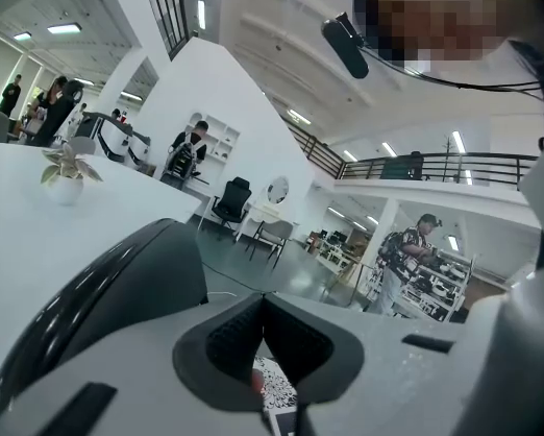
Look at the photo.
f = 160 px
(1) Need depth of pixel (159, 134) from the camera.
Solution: It's about 2.16 m away.
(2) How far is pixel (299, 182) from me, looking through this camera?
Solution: Approximately 3.43 m.
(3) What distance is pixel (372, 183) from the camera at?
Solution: It's roughly 3.89 m from the lens.
